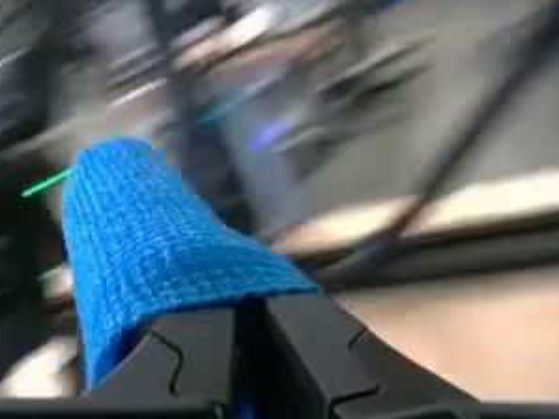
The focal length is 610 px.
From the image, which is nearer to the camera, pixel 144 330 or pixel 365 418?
pixel 365 418

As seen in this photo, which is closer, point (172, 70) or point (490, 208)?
point (172, 70)

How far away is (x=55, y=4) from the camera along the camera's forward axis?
0.44 metres

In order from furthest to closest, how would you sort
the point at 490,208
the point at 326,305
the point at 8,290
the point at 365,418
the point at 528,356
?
the point at 490,208 > the point at 528,356 > the point at 8,290 > the point at 326,305 > the point at 365,418

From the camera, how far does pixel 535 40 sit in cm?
48.9

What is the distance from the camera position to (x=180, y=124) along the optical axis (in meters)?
0.60

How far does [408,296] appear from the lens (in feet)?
2.02

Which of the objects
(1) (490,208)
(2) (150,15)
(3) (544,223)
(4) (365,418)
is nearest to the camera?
(4) (365,418)

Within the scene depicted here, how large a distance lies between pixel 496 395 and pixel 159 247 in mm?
437

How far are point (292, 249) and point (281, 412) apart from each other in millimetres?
634

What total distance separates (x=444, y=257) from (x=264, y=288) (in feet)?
1.83

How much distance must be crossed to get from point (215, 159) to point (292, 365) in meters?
0.54

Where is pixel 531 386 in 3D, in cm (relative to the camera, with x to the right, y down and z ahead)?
(18.0, 12.8, 47.9)

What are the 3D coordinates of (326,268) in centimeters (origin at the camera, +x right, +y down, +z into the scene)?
(4.7, 6.2, 66.8)

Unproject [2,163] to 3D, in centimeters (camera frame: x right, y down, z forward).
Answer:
(-18.2, -3.0, 37.6)

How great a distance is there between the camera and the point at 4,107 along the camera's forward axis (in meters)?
0.38

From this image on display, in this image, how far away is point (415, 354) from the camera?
1.780 ft

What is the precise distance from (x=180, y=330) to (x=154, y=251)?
27 millimetres

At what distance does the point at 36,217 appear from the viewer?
383 millimetres

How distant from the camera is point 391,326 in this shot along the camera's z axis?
0.58 meters

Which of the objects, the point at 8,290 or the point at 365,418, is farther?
the point at 8,290

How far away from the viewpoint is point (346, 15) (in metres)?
3.23
